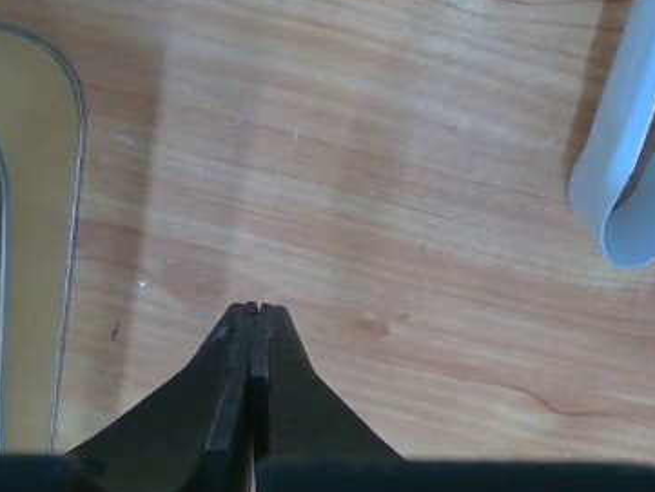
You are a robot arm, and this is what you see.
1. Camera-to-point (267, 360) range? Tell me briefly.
Somewhere near 4.4in.
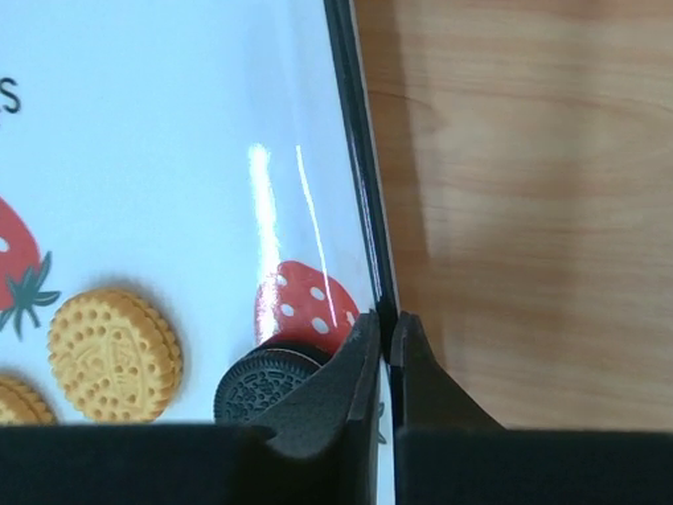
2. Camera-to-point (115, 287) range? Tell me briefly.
Somewhere near 7.8in.
